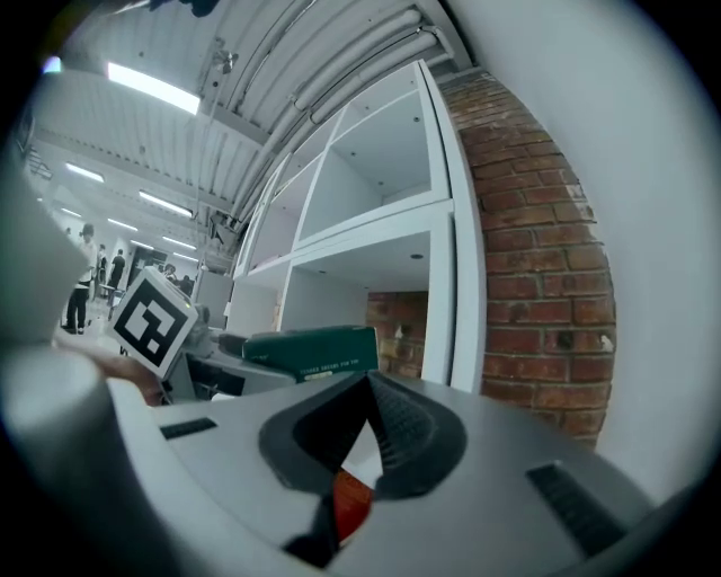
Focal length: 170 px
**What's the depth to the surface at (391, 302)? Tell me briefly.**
Around 50.5 cm.

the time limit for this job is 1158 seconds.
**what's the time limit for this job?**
1158 seconds

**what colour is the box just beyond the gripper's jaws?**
dark green

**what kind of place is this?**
it's an indoor workspace with white shelving, ceiling lights and a few people in the background.

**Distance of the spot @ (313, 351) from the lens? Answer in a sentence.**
I'd say 17.8 cm.

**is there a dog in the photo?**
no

